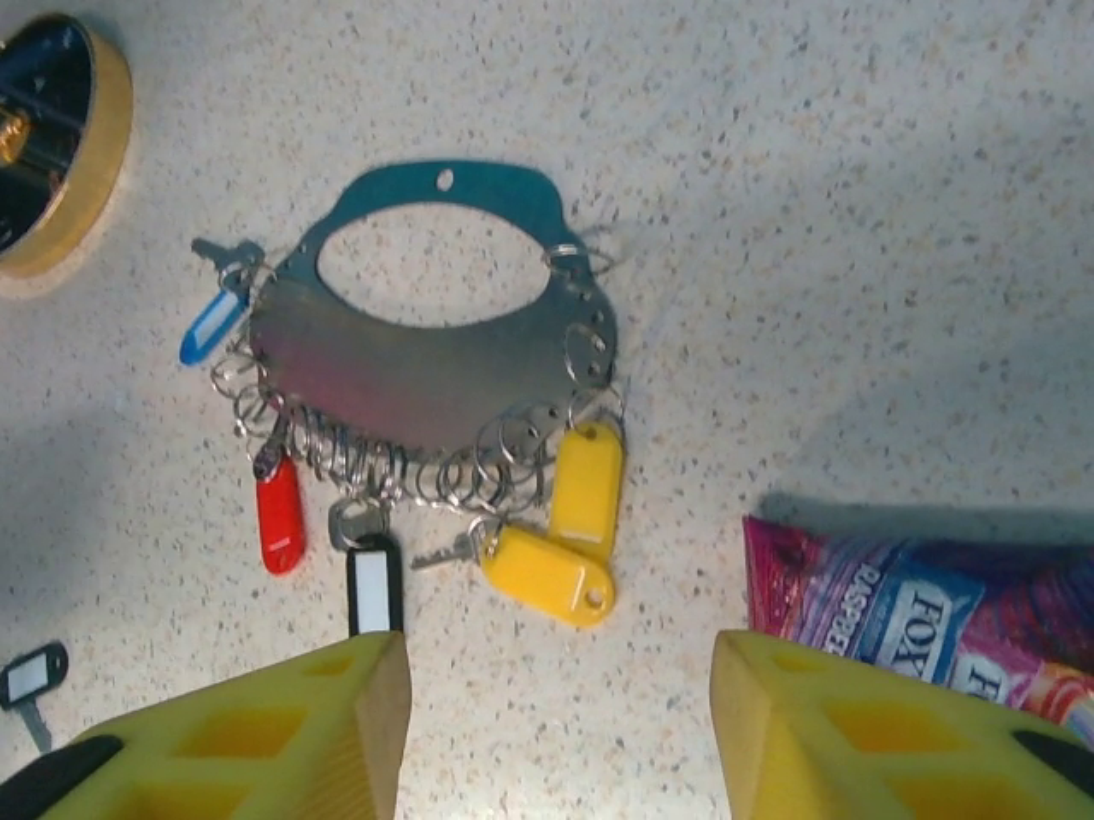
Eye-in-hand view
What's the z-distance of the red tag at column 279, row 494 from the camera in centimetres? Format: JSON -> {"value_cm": 27.1}
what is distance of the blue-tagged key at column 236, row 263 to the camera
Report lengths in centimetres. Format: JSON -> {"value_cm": 31.1}
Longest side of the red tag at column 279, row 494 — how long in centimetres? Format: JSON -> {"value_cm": 4.1}
